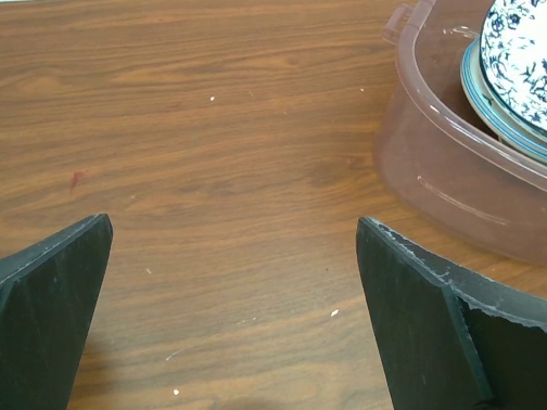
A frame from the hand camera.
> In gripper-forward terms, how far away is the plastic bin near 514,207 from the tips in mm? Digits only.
122
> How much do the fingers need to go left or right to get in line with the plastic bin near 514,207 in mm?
right by 228
